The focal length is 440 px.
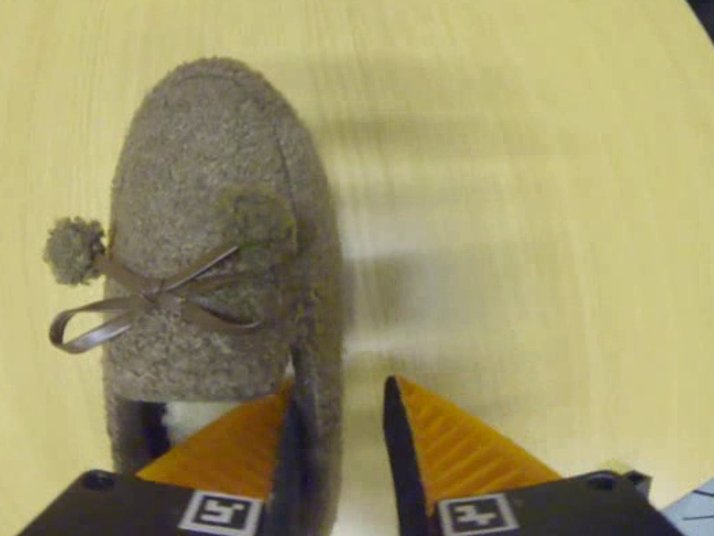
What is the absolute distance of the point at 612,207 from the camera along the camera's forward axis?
0.206 metres

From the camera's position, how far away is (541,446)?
193mm

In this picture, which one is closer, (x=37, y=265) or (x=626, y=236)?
(x=37, y=265)

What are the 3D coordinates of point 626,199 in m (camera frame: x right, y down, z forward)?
(0.149, -0.037, 0.208)

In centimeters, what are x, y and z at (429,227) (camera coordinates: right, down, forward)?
(3.3, -2.1, 19.9)

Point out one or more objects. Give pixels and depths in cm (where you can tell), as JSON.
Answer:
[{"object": "brown fuzzy shoe", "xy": [222, 229]}, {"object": "wooden table", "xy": [541, 106], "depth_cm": 20.9}]

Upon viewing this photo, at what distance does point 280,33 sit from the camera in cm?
20.3

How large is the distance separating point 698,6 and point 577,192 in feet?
2.288

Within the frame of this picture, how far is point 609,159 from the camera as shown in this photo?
0.685ft

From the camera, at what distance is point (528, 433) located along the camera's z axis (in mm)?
193

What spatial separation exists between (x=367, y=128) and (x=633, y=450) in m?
0.257

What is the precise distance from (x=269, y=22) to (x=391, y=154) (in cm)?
11.3

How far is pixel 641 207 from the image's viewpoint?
20.8cm

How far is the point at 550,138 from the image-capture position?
20.8cm

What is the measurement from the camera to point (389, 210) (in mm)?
198

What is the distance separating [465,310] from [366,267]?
5.1 centimetres
